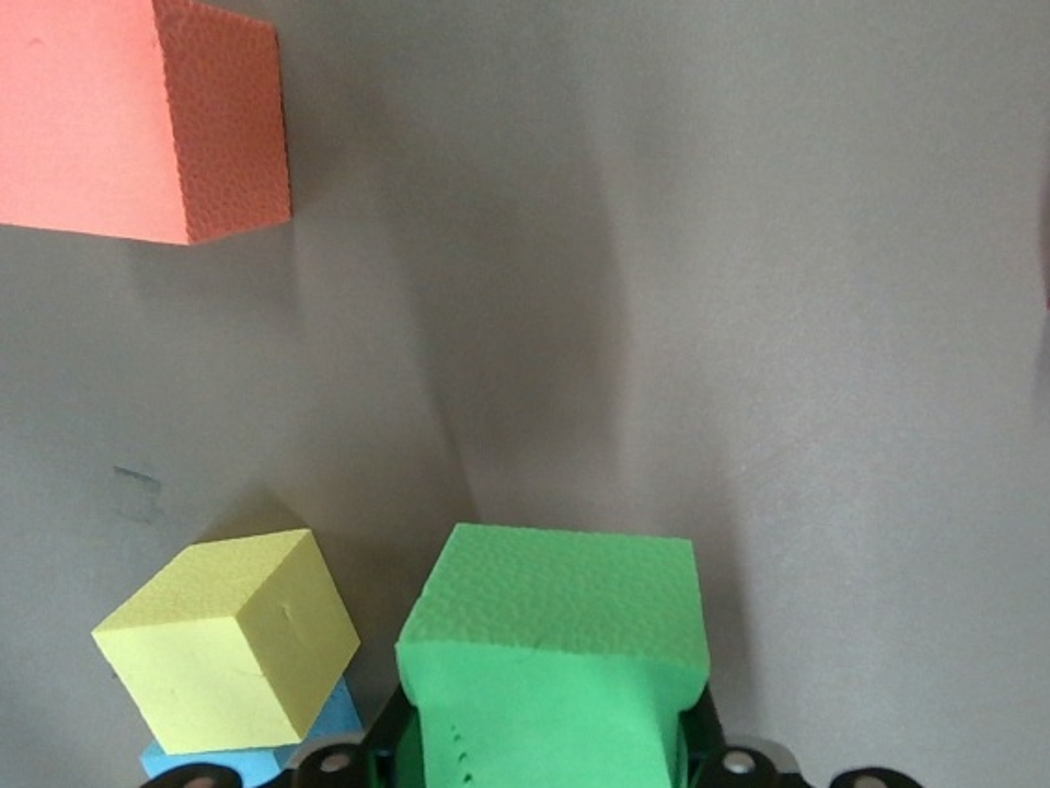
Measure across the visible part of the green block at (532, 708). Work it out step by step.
Real span ≈ 5.1 cm
Edges: (419, 708), (688, 708)
Apparent span = 688 - 419 = 269 px
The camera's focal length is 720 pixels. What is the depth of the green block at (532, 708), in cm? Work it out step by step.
Depth = focal length × real span / apparent span = 720 × 5.1 / 269 = 13.7 cm
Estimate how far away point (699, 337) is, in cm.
25.2
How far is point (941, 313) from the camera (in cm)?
24.0
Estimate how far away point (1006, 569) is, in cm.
27.9
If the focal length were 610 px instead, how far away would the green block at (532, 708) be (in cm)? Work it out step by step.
Depth = focal length × real span / apparent span = 610 × 5.1 / 269 = 11.6 cm
